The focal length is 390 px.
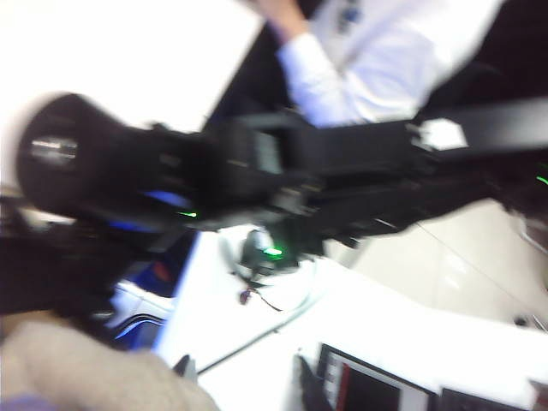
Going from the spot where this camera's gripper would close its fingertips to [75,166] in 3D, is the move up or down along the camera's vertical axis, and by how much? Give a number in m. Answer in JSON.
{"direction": "up", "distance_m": 0.057}

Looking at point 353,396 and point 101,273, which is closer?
point 101,273

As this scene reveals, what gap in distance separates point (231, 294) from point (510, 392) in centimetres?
48.7

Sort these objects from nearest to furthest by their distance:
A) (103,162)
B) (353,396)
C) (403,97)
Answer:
(103,162)
(353,396)
(403,97)

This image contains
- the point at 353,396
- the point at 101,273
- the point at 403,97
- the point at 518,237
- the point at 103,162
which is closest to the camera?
the point at 103,162

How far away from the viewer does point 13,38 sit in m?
0.464

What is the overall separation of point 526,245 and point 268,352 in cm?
258.0

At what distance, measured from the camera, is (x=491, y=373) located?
25.76 inches

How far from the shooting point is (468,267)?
2133mm

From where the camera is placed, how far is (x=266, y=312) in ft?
1.767

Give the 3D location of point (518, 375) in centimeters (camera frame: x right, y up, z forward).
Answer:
(39.5, -28.1, 64.8)

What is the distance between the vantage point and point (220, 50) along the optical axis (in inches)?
24.96

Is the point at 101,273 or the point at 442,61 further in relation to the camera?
the point at 442,61

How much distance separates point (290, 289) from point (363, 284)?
14.7cm

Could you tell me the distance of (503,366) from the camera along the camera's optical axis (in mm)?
660

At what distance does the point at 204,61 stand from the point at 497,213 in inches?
94.58

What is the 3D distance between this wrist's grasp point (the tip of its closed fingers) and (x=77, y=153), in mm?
142

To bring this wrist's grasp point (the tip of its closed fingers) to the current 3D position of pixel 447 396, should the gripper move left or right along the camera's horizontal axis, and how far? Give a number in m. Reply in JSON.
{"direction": "right", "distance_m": 0.265}

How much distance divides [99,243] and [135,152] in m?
0.096

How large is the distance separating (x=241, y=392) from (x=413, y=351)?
0.328m

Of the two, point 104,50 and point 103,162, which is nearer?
point 103,162

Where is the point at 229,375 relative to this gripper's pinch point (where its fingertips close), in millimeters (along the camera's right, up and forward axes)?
(-55, -172, 390)

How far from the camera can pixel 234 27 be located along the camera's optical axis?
66.7 centimetres

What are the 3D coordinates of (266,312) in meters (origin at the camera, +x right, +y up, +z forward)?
(-0.020, -0.147, 0.538)

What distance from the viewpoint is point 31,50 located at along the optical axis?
0.472m

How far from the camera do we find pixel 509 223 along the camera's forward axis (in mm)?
2518

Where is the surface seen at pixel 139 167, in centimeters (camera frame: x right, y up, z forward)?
(-7.0, 1.9, 19.2)
